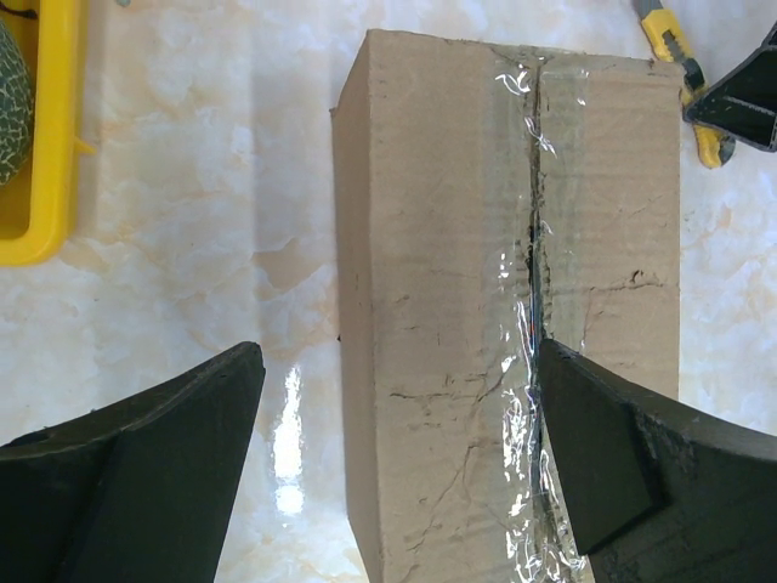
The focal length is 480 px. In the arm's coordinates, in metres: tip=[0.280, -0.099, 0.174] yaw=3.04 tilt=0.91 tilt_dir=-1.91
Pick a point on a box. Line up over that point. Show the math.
Box: at (459, 136)
Where the gripper would land: (351, 333)
Gap right in the image ≈ 0.044 m
Gap up in the image ≈ 0.090 m
Image right, in the arm's axes = (cos(yaw), sin(yaw)) = (cos(3.04), sin(3.04)) = (-0.995, 0.101)
Image up, in the arm's axes = (-sin(yaw), cos(yaw)) = (-0.101, -0.995)
Move = gap right * image right + gap up * image up = 0.044 * (-0.995, 0.101) + 0.090 * (-0.101, -0.995) = (-0.053, -0.085) m
New position = tip + move = (0.280, -0.099) + (-0.053, -0.085) = (0.227, -0.184) m
Distance to move = sqrt((-0.053)^2 + (-0.085)^2) = 0.100 m
Lined up before the move (within 0.02 m)? 0.100 >= 0.02, so no
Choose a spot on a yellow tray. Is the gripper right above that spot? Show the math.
Yellow tray: at (39, 211)
Where the gripper would land: (351, 333)
Gap right in the image ≈ -0.136 m
Gap up in the image ≈ 0.056 m
Image right, in the arm's axes = (cos(yaw), sin(yaw)) = (cos(3.04), sin(3.04)) = (-0.995, 0.101)
Image up, in the arm's axes = (-sin(yaw), cos(yaw)) = (-0.101, -0.995)
Move = gap right * image right + gap up * image up = -0.136 * (-0.995, 0.101) + 0.056 * (-0.101, -0.995) = (0.130, -0.069) m
New position = tip + move = (0.280, -0.099) + (0.130, -0.069) = (0.410, -0.168) m
Distance to move = sqrt(0.130^2 + (-0.069)^2) = 0.147 m
Lined up (within 0.02 m)? 0.147 >= 0.02, so no
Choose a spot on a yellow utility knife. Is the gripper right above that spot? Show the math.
Yellow utility knife: at (662, 29)
Where the gripper would land: (351, 333)
Gap right in the image ≈ 0.249 m
Gap up in the image ≈ 0.217 m
Image right, in the arm's axes = (cos(yaw), sin(yaw)) = (cos(3.04), sin(3.04)) = (-0.995, 0.101)
Image up, in the arm's axes = (-sin(yaw), cos(yaw)) = (-0.101, -0.995)
Move = gap right * image right + gap up * image up = 0.249 * (-0.995, 0.101) + 0.217 * (-0.101, -0.995) = (-0.270, -0.191) m
New position = tip + move = (0.280, -0.099) + (-0.270, -0.191) = (0.010, -0.290) m
Distance to move = sqrt((-0.270)^2 + (-0.191)^2) = 0.331 m
Lined up (within 0.02 m)? 0.331 >= 0.02, so no
